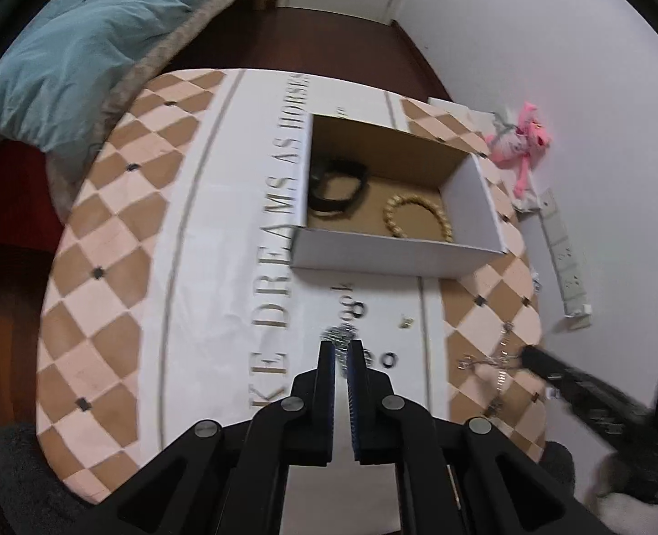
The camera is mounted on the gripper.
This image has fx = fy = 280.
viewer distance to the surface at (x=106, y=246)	20.3 cm.
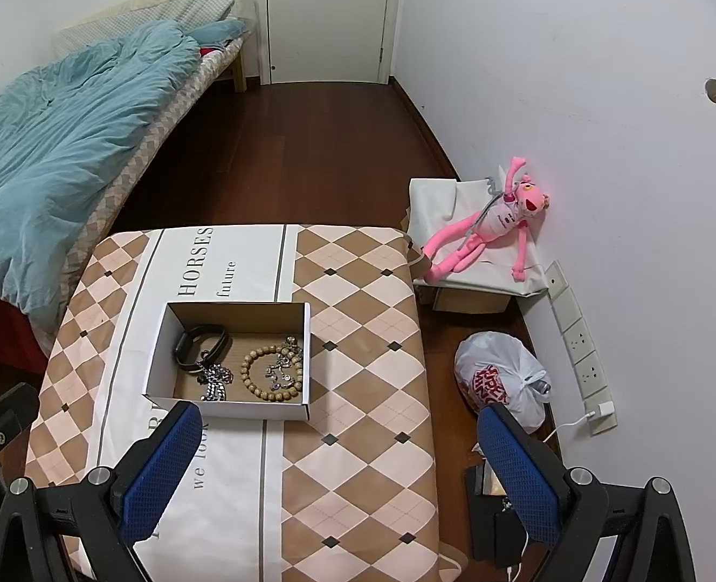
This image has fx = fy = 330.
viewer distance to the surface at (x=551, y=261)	77.4 cm.
